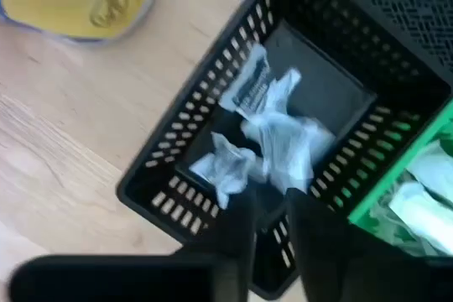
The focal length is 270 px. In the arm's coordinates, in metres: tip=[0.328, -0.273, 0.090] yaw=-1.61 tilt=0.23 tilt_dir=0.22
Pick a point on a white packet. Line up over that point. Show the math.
White packet: at (433, 221)
Going straight down, the gripper lands at: (267, 165)
Offset right in the picture ≈ 0.093 m
Offset up in the picture ≈ -0.026 m
Picture right, in the arm's axes = (cos(yaw), sin(yaw)) = (cos(-1.61), sin(-1.61)) = (-0.039, -0.999)
Picture up, in the arm's axes = (-sin(yaw), cos(yaw)) = (0.999, -0.039)
Move = offset right * picture right + offset up * picture up = 0.093 * (-0.039, -0.999) + (-0.026) * (0.999, -0.039) = (-0.030, -0.092) m
Target = tip + move = (0.328, -0.273) + (-0.030, -0.092) = (0.298, -0.365) m
Distance to move = sqrt((-0.030)^2 + (-0.092)^2) = 0.097 m
Lined up before the move (within 0.02 m)? 0.097 >= 0.02, so no
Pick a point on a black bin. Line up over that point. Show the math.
Black bin: at (373, 80)
Going straight down, the gripper lands at: (267, 165)
Offset right in the picture ≈ 0.065 m
Offset up in the picture ≈ 0.055 m
Picture right, in the arm's axes = (cos(yaw), sin(yaw)) = (cos(-1.61), sin(-1.61)) = (-0.039, -0.999)
Picture up, in the arm's axes = (-sin(yaw), cos(yaw)) = (0.999, -0.039)
Move = offset right * picture right + offset up * picture up = 0.065 * (-0.039, -0.999) + 0.055 * (0.999, -0.039) = (0.052, -0.067) m
Target = tip + move = (0.328, -0.273) + (0.052, -0.067) = (0.380, -0.340) m
Distance to move = sqrt(0.052^2 + (-0.067)^2) = 0.085 m
Lined up before the move (within 0.02 m)? 0.085 >= 0.02, so no
